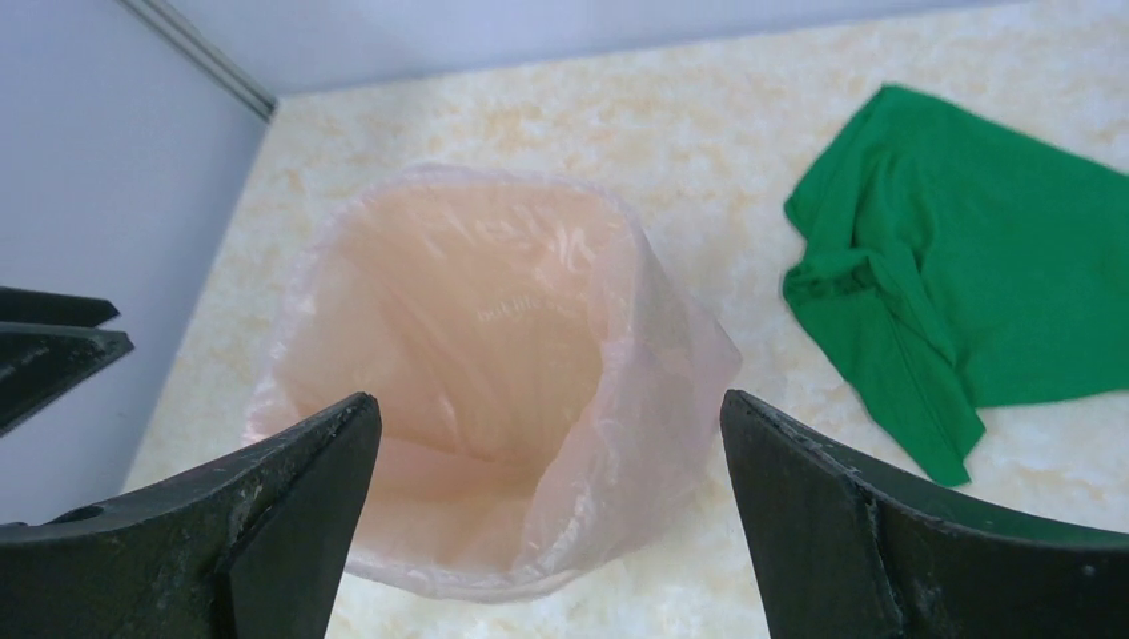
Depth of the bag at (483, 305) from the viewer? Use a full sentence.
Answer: The depth of the bag at (483, 305) is 44.9 cm.
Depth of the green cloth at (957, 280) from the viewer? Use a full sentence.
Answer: The depth of the green cloth at (957, 280) is 45.7 cm.
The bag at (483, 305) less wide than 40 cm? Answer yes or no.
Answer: yes
